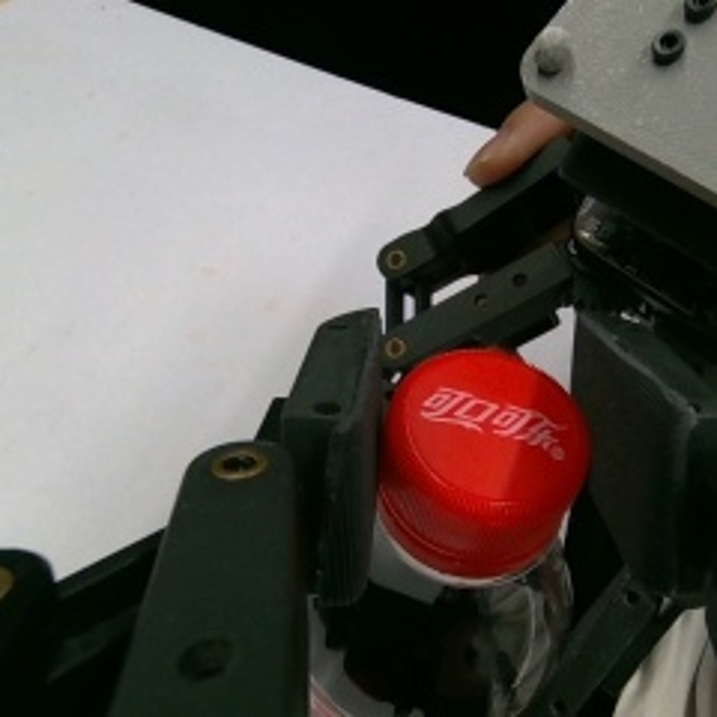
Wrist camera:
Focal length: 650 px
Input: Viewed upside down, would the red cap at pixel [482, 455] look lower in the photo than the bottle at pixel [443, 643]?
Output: yes
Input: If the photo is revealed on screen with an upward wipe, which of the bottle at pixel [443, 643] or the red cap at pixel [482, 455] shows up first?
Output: the bottle
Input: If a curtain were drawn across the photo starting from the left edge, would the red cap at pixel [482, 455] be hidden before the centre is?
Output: no
